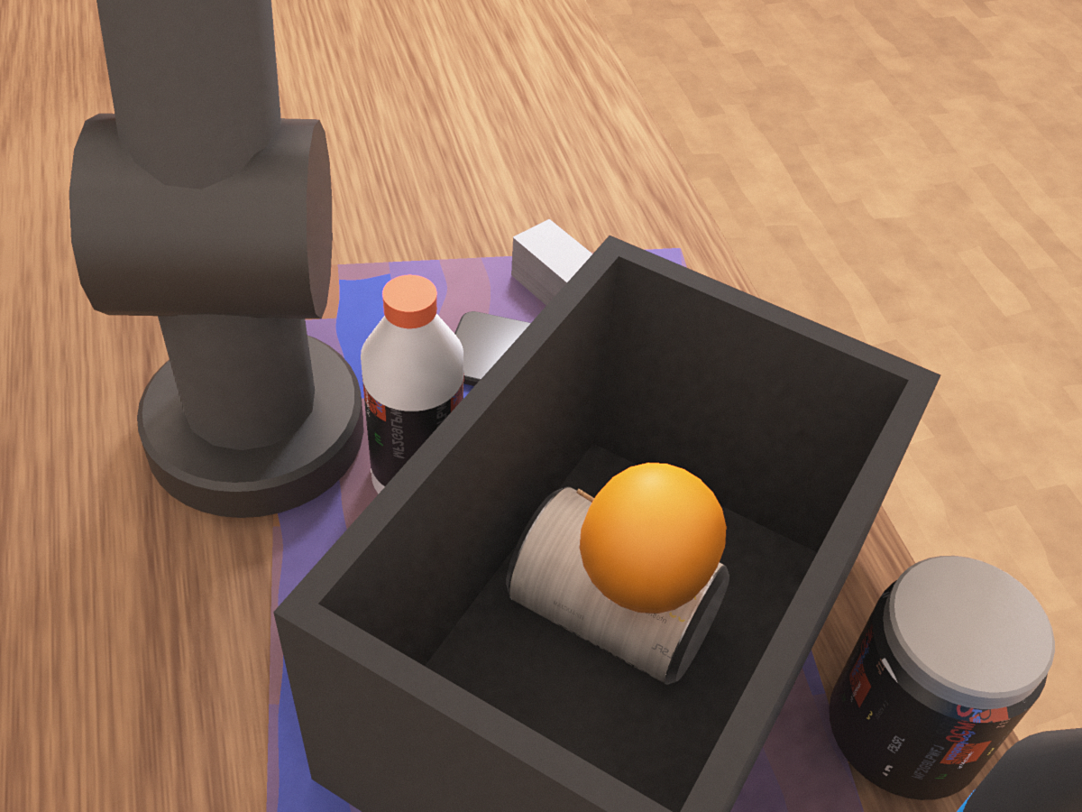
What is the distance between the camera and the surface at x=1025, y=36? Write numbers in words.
Two thousand seven hundred twenty-eight millimetres
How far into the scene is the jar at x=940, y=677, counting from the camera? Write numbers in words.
Five hundred forty-four millimetres
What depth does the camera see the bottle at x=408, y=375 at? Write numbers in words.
Six hundred forty-nine millimetres
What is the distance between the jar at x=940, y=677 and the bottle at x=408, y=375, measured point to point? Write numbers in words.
Three hundred twenty-one millimetres
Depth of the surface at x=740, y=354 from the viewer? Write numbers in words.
Six hundred fifty-two millimetres
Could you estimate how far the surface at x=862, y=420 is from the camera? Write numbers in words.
Six hundred thirty-six millimetres
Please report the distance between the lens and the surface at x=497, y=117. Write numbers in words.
One thousand thirty-three millimetres
